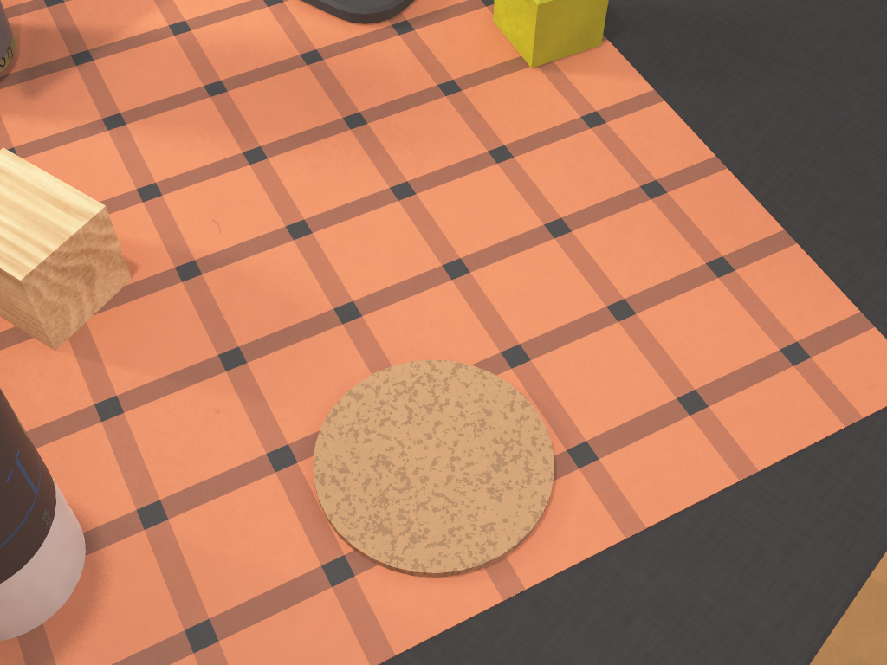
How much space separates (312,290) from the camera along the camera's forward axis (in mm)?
477

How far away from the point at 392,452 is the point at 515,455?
48 mm

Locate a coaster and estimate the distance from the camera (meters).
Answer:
(433, 468), 0.421 meters

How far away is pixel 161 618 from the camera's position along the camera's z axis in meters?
0.389

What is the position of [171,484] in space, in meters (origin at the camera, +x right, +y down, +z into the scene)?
(-0.106, 0.059, 0.420)

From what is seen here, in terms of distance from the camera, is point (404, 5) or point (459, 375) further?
point (404, 5)

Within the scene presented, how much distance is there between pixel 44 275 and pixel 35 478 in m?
0.107

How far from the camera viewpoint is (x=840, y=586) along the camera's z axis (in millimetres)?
401

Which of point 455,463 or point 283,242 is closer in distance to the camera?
point 455,463

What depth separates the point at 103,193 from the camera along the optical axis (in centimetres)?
50.9

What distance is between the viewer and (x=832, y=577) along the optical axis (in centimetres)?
40.3

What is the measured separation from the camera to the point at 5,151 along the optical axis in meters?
0.457

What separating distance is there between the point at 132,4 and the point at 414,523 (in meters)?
0.348

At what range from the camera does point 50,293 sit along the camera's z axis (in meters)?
0.436

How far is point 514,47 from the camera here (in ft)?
1.874

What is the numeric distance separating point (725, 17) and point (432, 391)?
0.293 meters

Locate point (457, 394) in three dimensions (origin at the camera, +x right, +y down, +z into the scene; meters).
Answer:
(0.006, 0.025, 0.442)

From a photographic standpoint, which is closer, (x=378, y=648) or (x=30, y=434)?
(x=378, y=648)
